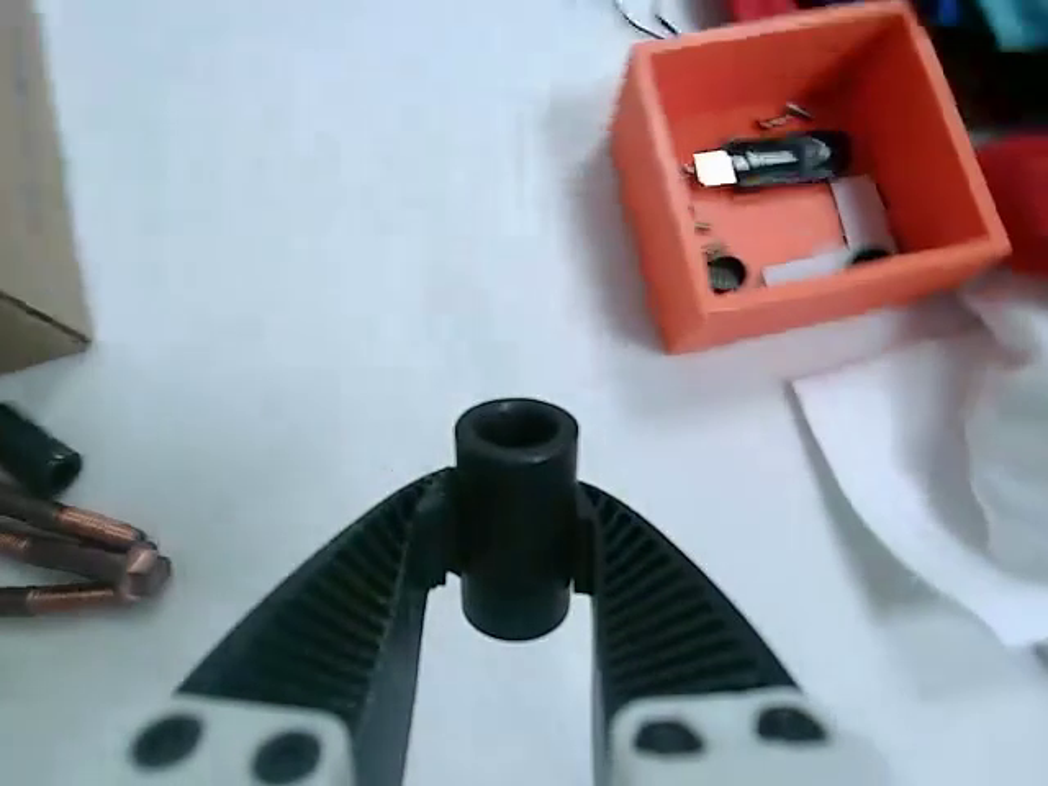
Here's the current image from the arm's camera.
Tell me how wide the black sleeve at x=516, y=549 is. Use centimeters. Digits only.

2.3

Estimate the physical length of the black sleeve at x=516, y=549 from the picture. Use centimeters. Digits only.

4.3

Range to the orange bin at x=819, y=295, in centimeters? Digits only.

23.0

